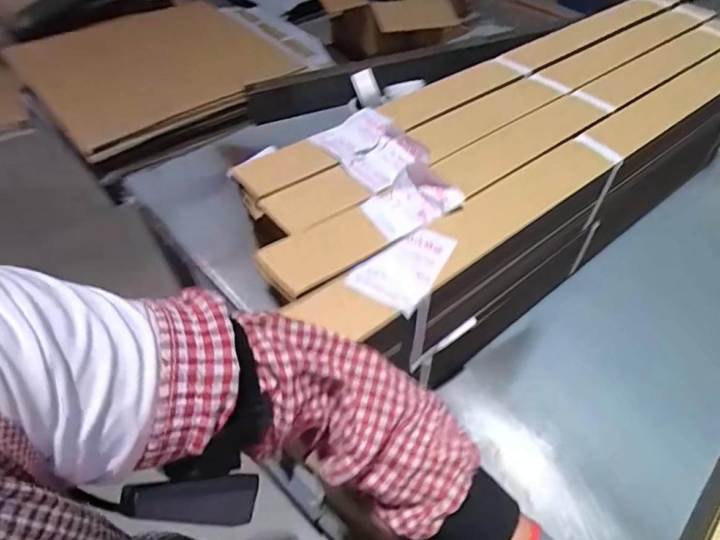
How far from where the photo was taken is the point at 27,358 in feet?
0.644

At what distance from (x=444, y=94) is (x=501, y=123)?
96mm

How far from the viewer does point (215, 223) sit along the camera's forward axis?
1044 mm

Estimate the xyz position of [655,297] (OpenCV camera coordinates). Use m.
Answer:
(0.497, 0.046, 0.750)

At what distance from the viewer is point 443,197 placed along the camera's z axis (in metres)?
0.540

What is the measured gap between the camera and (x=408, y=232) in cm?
51.7

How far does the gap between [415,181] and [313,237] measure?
13.9 centimetres

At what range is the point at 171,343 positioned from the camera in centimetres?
25.2

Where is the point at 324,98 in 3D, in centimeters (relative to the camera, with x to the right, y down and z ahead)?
(-8.4, -41.3, 115.1)

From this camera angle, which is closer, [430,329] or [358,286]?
[358,286]

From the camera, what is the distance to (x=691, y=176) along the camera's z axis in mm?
928

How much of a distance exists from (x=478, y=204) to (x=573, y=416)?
0.338 metres

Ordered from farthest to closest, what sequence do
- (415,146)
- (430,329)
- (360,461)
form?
1. (415,146)
2. (430,329)
3. (360,461)

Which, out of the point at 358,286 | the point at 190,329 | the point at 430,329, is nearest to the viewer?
the point at 190,329

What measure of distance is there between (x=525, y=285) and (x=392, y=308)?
28.3 centimetres

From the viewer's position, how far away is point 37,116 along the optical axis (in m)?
2.225

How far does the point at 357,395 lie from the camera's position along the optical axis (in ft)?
1.093

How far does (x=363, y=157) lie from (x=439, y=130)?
121 mm

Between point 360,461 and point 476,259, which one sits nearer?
point 360,461

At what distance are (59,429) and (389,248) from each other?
0.346m

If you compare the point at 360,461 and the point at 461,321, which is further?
the point at 461,321

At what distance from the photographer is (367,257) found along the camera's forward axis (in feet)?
1.633

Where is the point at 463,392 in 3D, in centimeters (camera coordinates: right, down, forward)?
(14.4, 17.0, 64.1)
